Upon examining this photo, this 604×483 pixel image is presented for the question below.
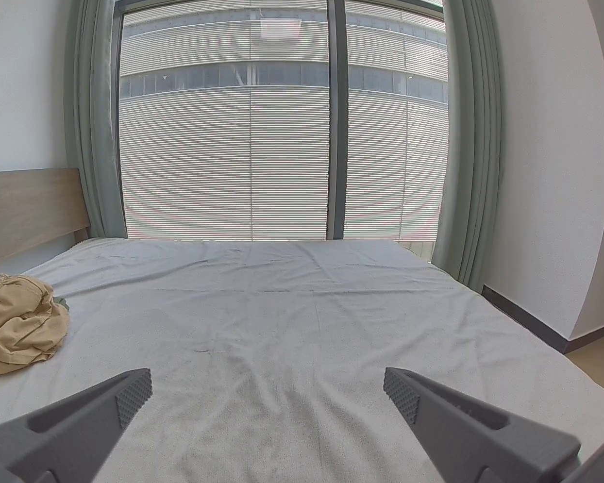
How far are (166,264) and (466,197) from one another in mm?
1729

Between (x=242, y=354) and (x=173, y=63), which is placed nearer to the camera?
(x=242, y=354)

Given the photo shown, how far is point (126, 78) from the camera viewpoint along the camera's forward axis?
1.233 meters

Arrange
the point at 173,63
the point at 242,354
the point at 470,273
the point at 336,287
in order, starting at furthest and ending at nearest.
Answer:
the point at 470,273 > the point at 173,63 > the point at 336,287 > the point at 242,354

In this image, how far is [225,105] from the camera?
1376mm

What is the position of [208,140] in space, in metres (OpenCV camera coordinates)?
(-0.559, -0.623, 1.407)

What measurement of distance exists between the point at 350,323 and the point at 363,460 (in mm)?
380

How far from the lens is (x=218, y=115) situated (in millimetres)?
1384

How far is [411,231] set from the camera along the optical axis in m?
1.610

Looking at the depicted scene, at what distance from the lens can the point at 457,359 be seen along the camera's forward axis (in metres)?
0.499

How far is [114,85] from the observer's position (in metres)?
1.194

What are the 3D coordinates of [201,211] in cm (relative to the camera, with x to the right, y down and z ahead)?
(-62.5, -18.9, 149.0)

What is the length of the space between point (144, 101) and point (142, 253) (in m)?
1.002

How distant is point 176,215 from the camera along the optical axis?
146.9cm

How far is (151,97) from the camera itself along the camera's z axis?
4.241 feet

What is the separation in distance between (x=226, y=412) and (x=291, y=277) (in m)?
0.604

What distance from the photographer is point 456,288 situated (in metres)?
0.891

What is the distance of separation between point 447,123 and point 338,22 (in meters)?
0.934

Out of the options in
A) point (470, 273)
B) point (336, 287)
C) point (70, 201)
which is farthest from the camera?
point (470, 273)

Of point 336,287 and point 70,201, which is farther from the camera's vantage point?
point 70,201

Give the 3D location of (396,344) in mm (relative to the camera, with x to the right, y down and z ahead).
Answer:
(230, 243, 563)

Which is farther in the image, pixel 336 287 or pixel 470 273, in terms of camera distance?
pixel 470 273

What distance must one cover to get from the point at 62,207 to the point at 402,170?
2065 mm
